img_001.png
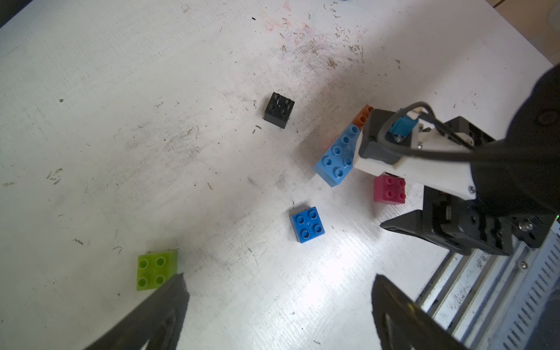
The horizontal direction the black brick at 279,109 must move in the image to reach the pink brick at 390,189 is right.
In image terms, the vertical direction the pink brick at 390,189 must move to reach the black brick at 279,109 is up.
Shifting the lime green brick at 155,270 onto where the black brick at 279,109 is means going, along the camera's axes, 12 centimeters to the right, 17 centimeters up and 6 centimeters forward.
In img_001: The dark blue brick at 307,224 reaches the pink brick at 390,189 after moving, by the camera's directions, 11 centimeters to the right, 4 centimeters up and 2 centimeters forward.
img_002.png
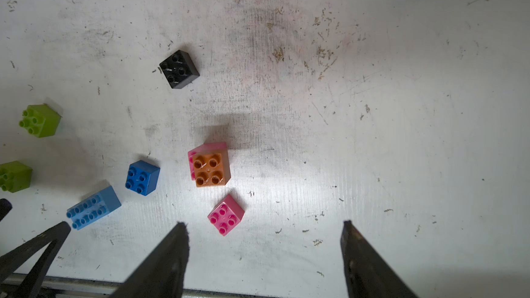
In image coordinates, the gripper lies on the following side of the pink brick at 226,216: right.
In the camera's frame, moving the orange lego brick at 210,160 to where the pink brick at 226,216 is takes 1 centimeter to the right, 7 centimeters down and 5 centimeters forward.
